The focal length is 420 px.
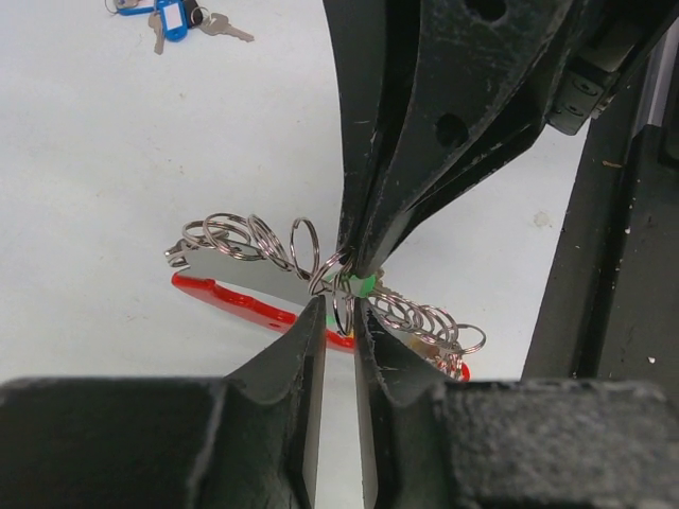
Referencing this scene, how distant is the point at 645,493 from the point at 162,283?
12.10 inches

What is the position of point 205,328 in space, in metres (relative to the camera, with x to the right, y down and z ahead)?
(-0.095, 0.048, 0.285)

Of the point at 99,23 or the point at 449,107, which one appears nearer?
the point at 449,107

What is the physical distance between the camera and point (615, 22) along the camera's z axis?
0.090m

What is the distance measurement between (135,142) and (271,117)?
11.3 centimetres

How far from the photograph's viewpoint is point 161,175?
327 millimetres

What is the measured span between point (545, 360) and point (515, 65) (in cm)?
25.3

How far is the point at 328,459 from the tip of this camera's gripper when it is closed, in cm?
15.0

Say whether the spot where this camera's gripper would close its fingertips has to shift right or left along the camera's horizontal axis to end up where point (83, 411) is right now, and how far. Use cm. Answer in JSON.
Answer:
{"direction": "left", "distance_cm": 1.9}

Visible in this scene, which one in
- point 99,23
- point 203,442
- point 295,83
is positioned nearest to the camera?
point 203,442

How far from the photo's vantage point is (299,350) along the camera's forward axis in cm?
9.5

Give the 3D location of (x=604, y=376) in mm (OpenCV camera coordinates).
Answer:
(169, 77, 265)

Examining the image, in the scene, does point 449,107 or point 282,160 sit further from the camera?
point 282,160

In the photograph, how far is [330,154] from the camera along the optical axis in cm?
32.9

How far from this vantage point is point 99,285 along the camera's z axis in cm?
29.7

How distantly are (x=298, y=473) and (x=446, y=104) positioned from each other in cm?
7.6

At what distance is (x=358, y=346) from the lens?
0.103 m

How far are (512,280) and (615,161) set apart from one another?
0.489 feet

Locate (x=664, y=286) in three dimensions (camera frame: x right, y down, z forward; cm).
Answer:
(22.2, 2.0, 28.3)

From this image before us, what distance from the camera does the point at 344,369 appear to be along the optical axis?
0.894 ft

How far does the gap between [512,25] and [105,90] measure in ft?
1.277

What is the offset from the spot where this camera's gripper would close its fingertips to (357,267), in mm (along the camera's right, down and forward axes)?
(7, -14, 3)

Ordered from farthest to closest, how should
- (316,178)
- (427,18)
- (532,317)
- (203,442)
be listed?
(316,178), (532,317), (427,18), (203,442)

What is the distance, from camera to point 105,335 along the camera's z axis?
285 mm

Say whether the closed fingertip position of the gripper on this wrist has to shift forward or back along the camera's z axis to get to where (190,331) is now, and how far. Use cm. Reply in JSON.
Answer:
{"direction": "forward", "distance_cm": 13.5}

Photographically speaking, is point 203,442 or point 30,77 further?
point 30,77

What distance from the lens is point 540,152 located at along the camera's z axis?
32.4 centimetres
